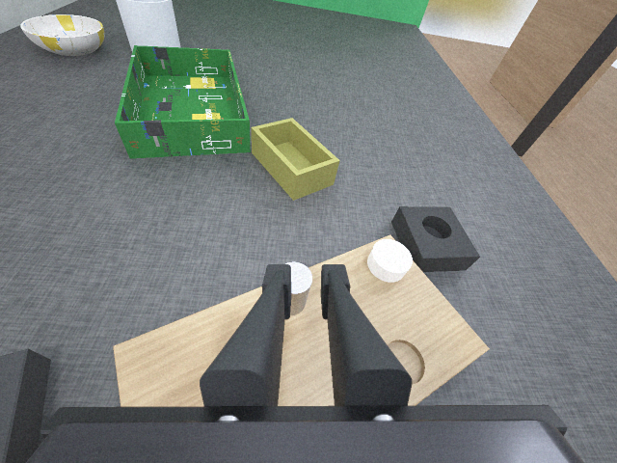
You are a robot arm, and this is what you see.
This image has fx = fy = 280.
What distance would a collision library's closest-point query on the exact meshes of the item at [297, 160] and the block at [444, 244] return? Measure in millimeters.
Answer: 76
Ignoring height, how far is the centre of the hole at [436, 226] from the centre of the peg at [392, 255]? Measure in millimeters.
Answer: 72
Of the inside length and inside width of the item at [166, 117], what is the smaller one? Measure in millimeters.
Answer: 120
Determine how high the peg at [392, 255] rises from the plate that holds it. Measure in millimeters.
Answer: 14
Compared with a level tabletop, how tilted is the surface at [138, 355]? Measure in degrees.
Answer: 0
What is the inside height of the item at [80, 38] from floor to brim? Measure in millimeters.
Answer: 27
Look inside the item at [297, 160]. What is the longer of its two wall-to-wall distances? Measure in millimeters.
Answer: 79
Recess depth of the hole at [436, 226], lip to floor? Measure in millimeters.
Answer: 15
